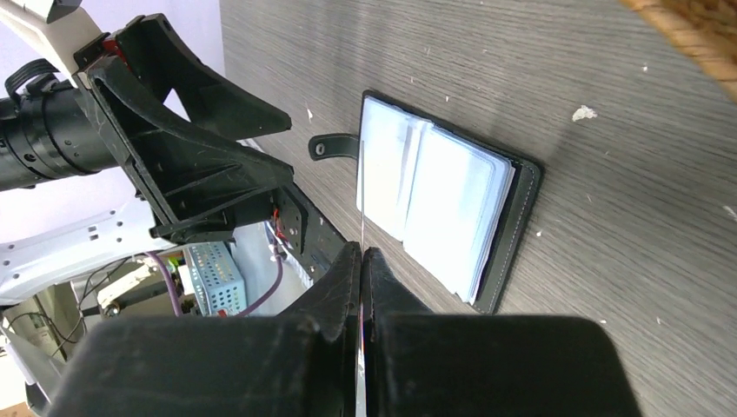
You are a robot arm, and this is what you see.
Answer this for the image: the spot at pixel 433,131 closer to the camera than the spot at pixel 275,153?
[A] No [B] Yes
B

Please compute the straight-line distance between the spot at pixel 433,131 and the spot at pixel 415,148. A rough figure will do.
2 centimetres

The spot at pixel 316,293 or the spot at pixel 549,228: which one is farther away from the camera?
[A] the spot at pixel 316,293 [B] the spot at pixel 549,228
B

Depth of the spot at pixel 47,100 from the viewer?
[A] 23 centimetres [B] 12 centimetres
A

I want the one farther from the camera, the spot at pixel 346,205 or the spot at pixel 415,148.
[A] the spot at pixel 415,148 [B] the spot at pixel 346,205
B

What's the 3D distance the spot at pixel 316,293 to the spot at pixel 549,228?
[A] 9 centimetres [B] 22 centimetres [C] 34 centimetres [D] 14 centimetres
D

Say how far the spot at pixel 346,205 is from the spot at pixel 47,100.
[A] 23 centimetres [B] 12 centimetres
A

